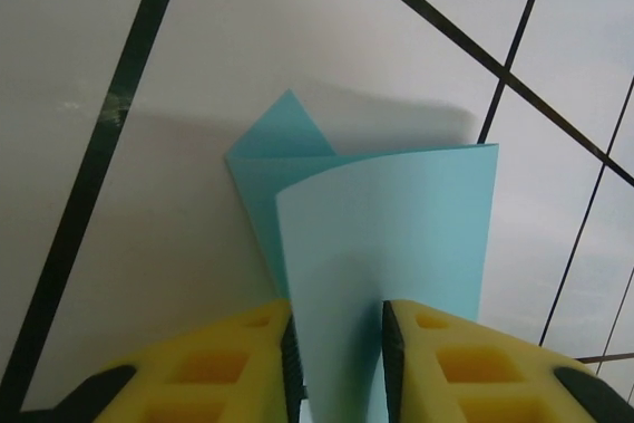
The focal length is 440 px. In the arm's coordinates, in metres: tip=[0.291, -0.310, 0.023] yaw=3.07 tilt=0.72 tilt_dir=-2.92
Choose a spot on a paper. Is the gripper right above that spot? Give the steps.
Paper: pixel (390, 223)
Going straight down, the gripper lands at: (344, 318)
Offset right in the picture ≈ 0.014 m
Offset up in the picture ≈ 0.018 m
Picture right, in the arm's axes = (cos(yaw), sin(yaw)) = (cos(3.07), sin(3.07)) = (-0.997, 0.072)
Picture up, in the arm's axes = (-sin(yaw), cos(yaw)) = (-0.072, -0.997)
Move = offset right * picture right + offset up * picture up = 0.014 * (-0.997, 0.072) + 0.018 * (-0.072, -0.997) = (-0.015, -0.017) m
Goal = tip + move = (0.291, -0.310) + (-0.015, -0.017) = (0.276, -0.327) m
Distance to move = sqrt((-0.015)^2 + (-0.017)^2) = 0.023 m
Lined up (within 0.02 m)? 0.023 >= 0.02, so no
